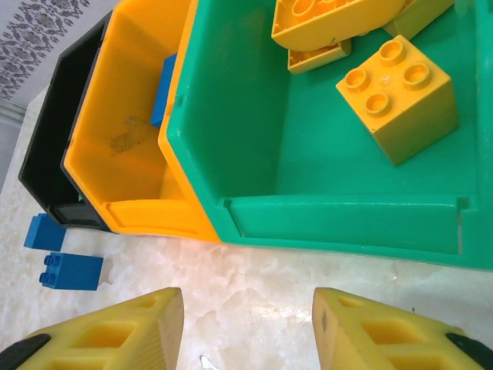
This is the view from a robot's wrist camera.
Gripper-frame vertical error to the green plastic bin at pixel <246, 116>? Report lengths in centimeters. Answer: up 3.6 cm
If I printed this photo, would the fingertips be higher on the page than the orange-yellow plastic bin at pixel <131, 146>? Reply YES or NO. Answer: NO
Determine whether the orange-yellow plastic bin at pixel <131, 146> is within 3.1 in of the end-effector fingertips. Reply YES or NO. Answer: NO
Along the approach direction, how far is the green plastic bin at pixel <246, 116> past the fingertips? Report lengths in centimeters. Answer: 9.5 cm
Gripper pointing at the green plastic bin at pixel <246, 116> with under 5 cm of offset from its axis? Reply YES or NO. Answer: YES
